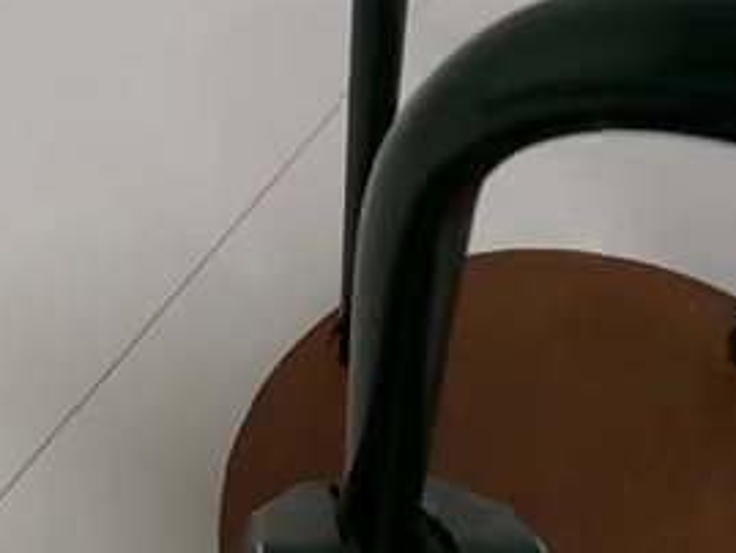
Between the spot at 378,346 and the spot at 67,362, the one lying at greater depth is the spot at 67,362.
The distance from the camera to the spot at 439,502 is 0.081 m.
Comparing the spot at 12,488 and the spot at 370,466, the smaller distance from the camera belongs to the spot at 370,466.
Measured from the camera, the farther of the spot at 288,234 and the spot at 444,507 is the spot at 288,234.
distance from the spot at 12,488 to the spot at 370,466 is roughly 0.144 m
